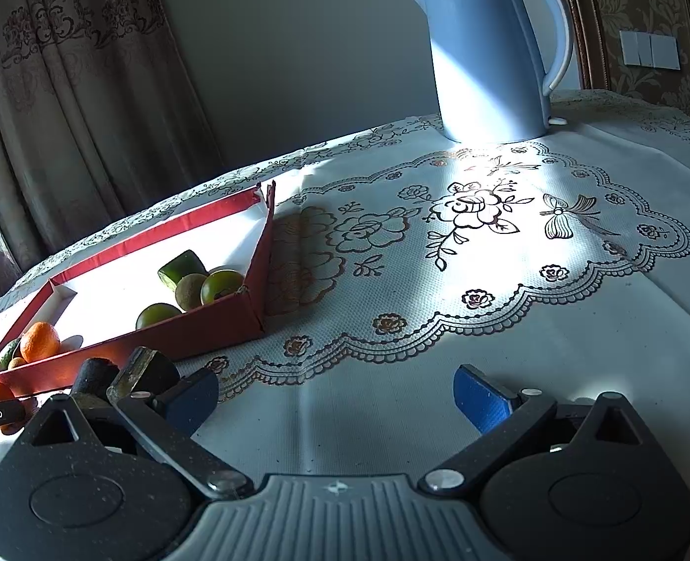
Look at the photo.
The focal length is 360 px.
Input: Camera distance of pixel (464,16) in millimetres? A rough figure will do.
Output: 337 mm
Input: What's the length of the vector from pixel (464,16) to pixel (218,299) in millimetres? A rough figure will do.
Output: 406 mm
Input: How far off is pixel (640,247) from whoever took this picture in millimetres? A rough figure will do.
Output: 189 mm
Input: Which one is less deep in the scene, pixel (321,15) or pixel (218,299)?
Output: pixel (218,299)
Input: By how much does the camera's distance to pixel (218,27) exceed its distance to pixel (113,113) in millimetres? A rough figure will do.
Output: 179 mm
